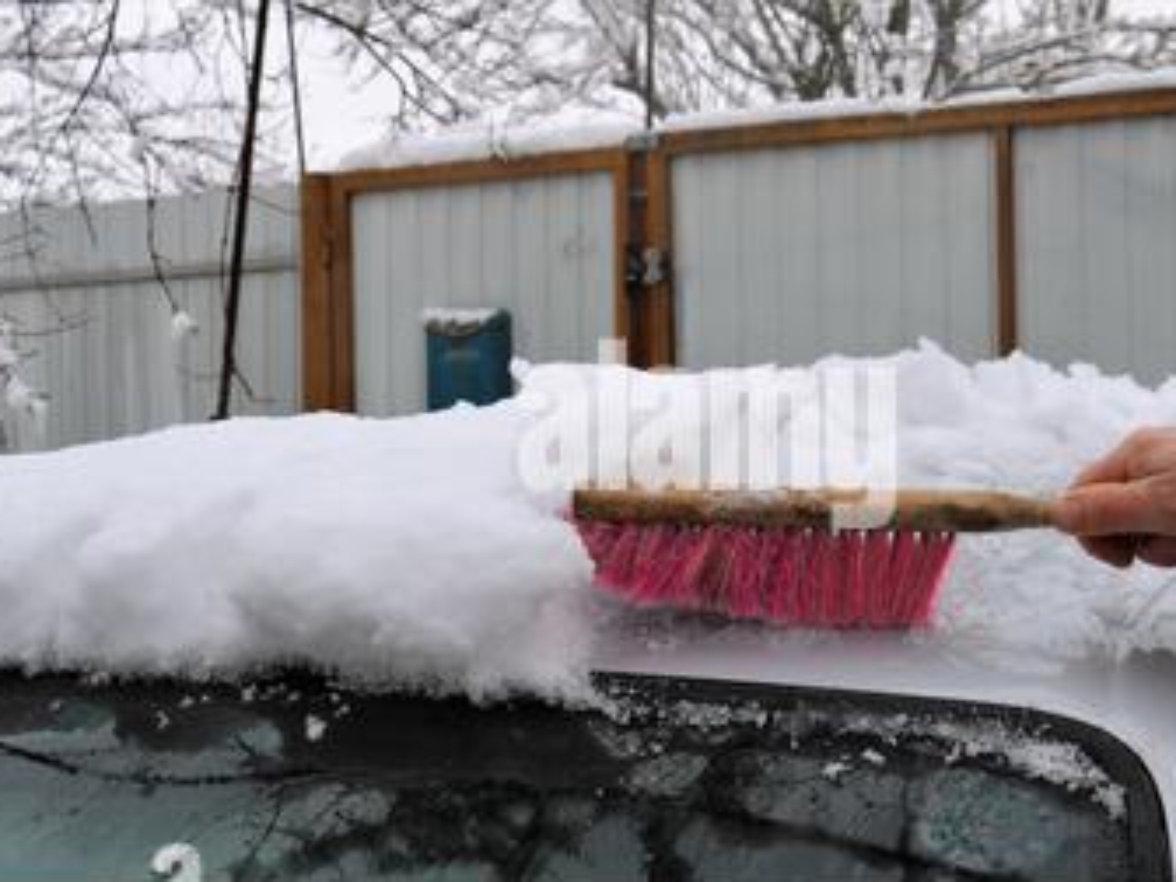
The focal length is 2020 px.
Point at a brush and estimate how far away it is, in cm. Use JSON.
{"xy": [789, 551], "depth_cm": 122.2}
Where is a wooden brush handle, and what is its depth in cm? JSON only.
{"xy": [817, 509], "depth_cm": 120.6}
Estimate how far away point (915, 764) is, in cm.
108.9
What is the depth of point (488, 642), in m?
1.139
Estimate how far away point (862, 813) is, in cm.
107.7
